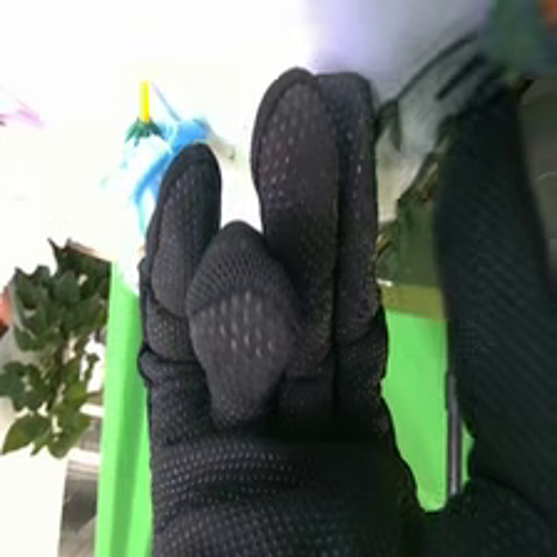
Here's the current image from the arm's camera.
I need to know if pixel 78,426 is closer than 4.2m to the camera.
yes
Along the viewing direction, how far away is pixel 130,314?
I'd estimate 121.9cm.
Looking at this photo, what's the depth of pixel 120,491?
Close to 120.2cm.
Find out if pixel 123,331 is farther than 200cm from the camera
no
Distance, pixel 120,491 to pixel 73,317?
Around 165.7cm, point to point.
